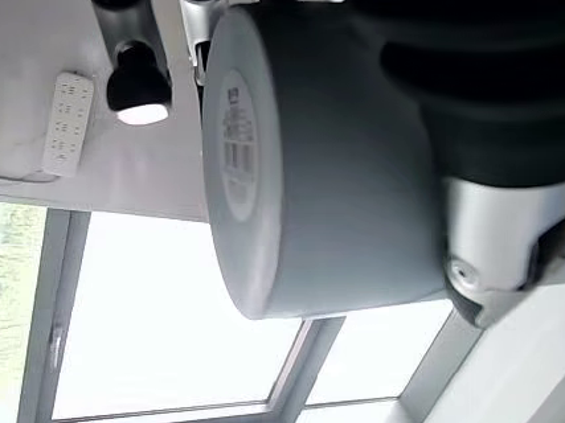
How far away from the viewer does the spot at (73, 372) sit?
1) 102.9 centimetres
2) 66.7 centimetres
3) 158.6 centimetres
3)
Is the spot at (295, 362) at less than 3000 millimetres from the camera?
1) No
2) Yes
2)
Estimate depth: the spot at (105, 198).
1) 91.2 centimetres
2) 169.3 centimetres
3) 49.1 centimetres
1)
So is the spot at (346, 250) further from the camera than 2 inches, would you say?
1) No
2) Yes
2)
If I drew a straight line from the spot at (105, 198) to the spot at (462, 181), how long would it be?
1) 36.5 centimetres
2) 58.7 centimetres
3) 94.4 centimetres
3)
